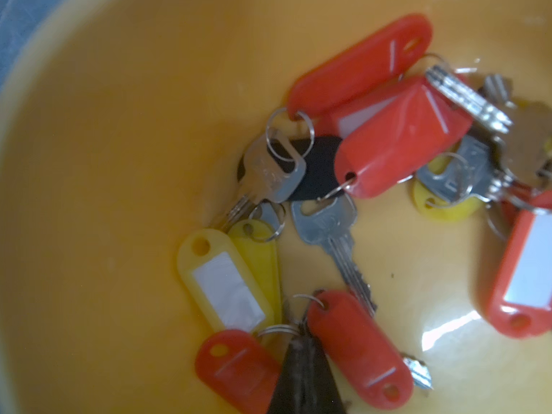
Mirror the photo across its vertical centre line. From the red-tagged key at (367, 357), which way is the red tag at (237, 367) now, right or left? right
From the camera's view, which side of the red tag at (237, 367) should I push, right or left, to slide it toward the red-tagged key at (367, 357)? left
